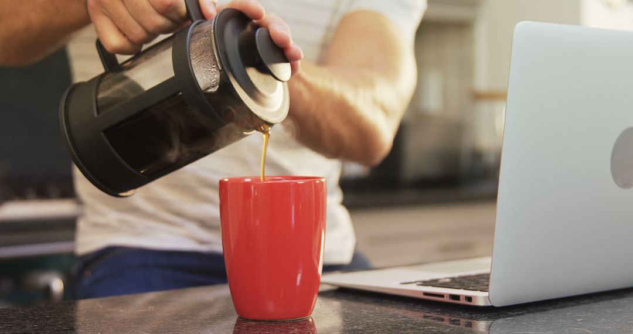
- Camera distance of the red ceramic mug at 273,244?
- From the lens, the red ceramic mug at 273,244 is about 84.2 cm away.
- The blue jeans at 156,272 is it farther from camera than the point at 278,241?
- yes
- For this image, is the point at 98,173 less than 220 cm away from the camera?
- yes
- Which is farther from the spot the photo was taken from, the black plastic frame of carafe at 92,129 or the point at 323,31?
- Between the point at 323,31 and the black plastic frame of carafe at 92,129, the one that lies farther from the camera is the point at 323,31.
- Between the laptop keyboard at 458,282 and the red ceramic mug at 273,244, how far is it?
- Taking depth into account, the red ceramic mug at 273,244 and the laptop keyboard at 458,282 are 18.8 cm apart.
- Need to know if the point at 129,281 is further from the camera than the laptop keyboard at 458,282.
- yes
